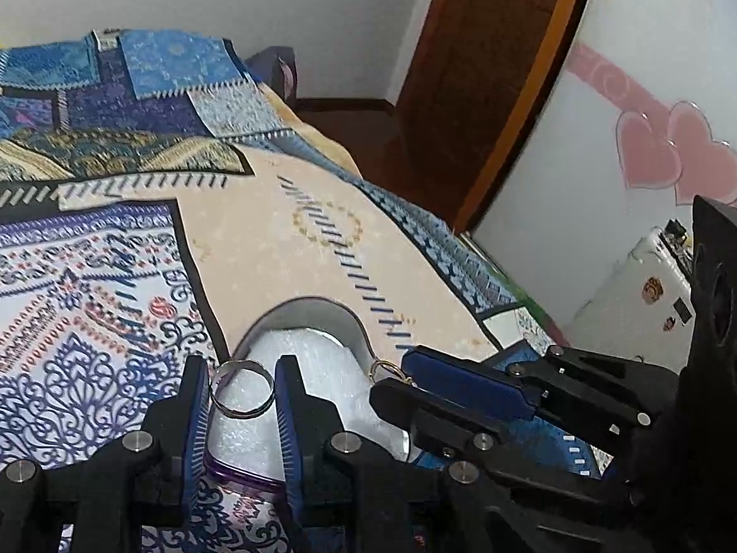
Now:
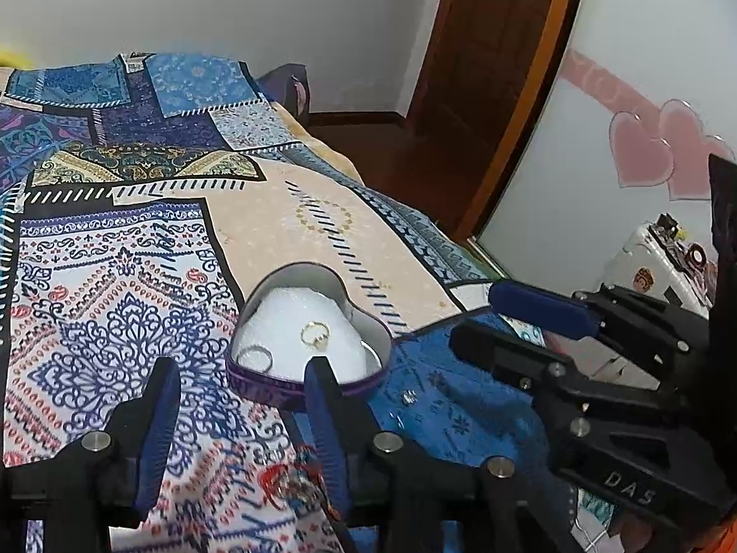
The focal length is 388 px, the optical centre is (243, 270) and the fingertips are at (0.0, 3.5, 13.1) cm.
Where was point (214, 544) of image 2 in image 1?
out of view
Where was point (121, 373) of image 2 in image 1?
[62, 452]
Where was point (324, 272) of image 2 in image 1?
[336, 310]
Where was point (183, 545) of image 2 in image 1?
out of view
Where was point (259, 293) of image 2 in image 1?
[249, 339]
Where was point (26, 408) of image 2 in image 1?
out of view
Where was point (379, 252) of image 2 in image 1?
[396, 272]
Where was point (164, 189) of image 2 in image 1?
[125, 187]
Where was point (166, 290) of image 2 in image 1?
[121, 329]
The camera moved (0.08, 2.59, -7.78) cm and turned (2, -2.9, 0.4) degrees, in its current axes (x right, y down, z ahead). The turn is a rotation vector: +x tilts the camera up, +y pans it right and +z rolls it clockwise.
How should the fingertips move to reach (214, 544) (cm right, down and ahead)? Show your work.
In image 1: out of view, so can't triangulate
Depth by eye ≈ 14.5 cm
Right of the camera ≈ -1.3 cm
Down from the camera ≈ 12.5 cm
Offset = (right, down, depth) − fingertips = (-1.3, 12.5, 14.5) − (0.0, 3.5, 13.1) = (-1.3, 9.0, 1.4) cm
Would the fingertips close on that exact spot? no
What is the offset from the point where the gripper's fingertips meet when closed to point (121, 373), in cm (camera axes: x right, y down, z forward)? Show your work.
In image 1: (62, 452)
Lens distortion: too large to triangulate
Depth by eye ≈ 23.1 cm
Right of the camera ≈ -7.8 cm
Down from the camera ≈ 6.5 cm
Offset = (right, down, depth) − fingertips = (-7.8, 6.5, 23.1) − (0.0, 3.5, 13.1) = (-7.8, 3.0, 10.0) cm
Would the fingertips close on that exact spot? no
